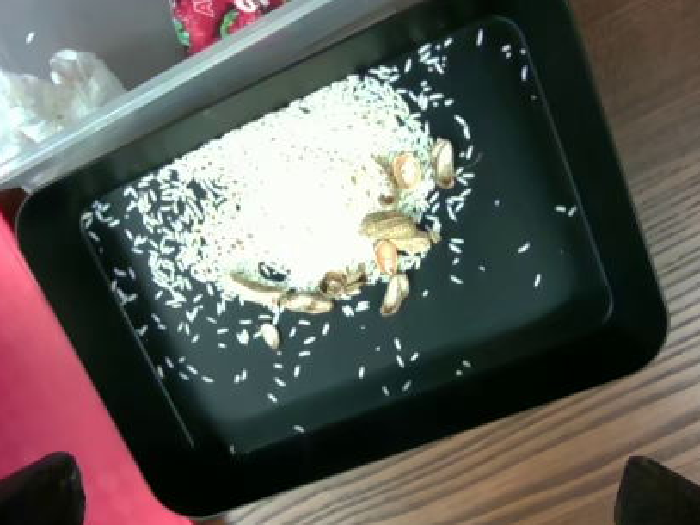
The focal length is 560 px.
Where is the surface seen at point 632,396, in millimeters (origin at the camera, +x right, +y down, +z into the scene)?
(152, 72, 297)

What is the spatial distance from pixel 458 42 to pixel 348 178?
82 mm

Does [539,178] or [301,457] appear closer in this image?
[539,178]

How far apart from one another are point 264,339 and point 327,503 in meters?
0.108

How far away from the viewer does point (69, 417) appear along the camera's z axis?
1.073ft

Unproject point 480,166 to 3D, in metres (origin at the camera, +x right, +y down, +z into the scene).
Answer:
(0.065, -0.047, 0.277)

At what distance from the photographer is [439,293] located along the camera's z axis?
0.292m

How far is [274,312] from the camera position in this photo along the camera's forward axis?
0.301 m

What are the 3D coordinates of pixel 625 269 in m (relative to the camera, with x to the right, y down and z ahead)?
(0.132, 0.003, 0.267)

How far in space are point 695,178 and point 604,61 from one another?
0.073 meters

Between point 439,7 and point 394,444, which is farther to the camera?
point 394,444

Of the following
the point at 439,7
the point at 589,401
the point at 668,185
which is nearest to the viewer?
the point at 439,7

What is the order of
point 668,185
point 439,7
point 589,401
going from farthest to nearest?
point 589,401
point 668,185
point 439,7

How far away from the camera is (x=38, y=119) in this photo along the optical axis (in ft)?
0.699

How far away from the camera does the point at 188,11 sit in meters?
0.263

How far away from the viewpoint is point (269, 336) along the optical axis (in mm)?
304

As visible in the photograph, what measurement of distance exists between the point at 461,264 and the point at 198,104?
0.487ft

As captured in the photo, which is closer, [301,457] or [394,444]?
[394,444]

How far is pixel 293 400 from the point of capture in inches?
12.28

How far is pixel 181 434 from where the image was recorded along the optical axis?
0.318 metres

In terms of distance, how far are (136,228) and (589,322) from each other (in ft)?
0.802

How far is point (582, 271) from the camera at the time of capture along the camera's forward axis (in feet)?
0.934

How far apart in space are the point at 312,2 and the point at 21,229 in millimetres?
182
